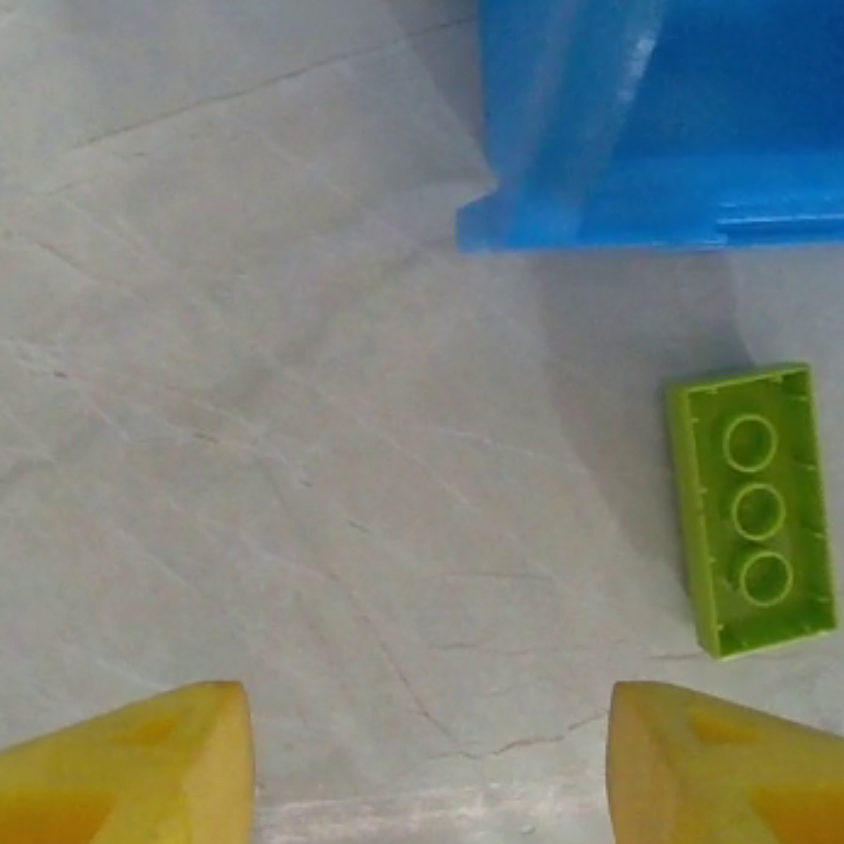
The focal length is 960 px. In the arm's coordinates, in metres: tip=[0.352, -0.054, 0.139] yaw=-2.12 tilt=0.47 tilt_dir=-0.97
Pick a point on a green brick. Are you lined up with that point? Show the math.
Green brick: pixel (740, 431)
Where the gripper would land: (314, 517)
Error right in the image: about 0.097 m
Error up in the image: about 0.017 m
Image right, in the arm's axes = (cos(yaw), sin(yaw)) = (cos(-2.12), sin(-2.12)) = (-0.522, -0.853)
Image up, in the arm's axes = (-sin(yaw), cos(yaw)) = (0.853, -0.522)
Move = error right * image right + error up * image up = 0.097 * (-0.522, -0.853) + 0.017 * (0.853, -0.522) = (-0.036, -0.092) m
Goal = tip + move = (0.352, -0.054) + (-0.036, -0.092) = (0.316, -0.146) m
Distance to move = sqrt((-0.036)^2 + (-0.092)^2) = 0.099 m
Lined up (within 0.02 m)? 0.099 >= 0.02, so no
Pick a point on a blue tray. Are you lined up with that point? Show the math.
Blue tray: pixel (784, 15)
Where the gripper would land: (314, 517)
Error right in the image: about 0.109 m
Error up in the image: about 0.113 m
Image right, in the arm's axes = (cos(yaw), sin(yaw)) = (cos(-2.12), sin(-2.12)) = (-0.522, -0.853)
Image up, in the arm's axes = (-sin(yaw), cos(yaw)) = (0.853, -0.522)
Move = error right * image right + error up * image up = 0.109 * (-0.522, -0.853) + 0.113 * (0.853, -0.522) = (0.039, -0.152) m
Goal = tip + move = (0.352, -0.054) + (0.039, -0.152) = (0.391, -0.206) m
Distance to move = sqrt(0.039^2 + (-0.152)^2) = 0.157 m
Lined up (within 0.02 m)? 0.157 >= 0.02, so no
